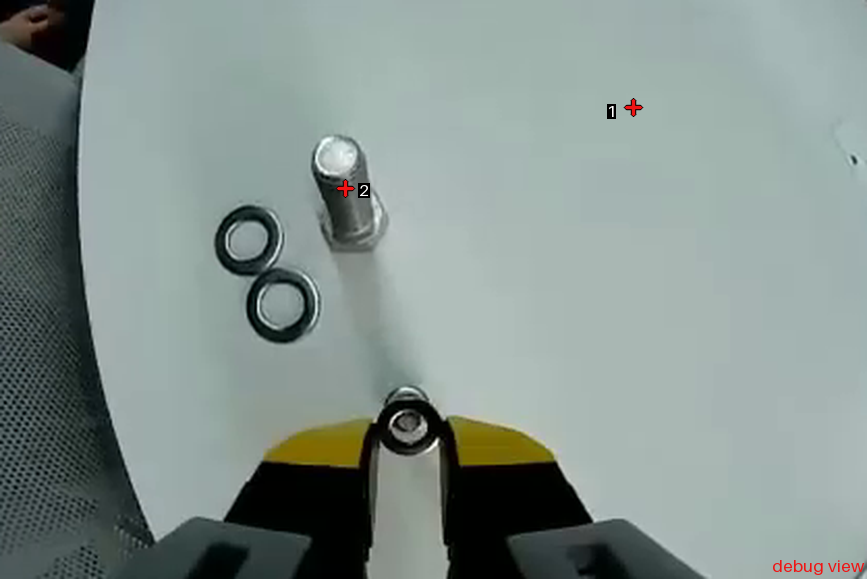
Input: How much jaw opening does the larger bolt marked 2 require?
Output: 0.8 in
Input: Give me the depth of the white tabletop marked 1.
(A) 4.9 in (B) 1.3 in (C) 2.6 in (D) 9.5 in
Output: (D)
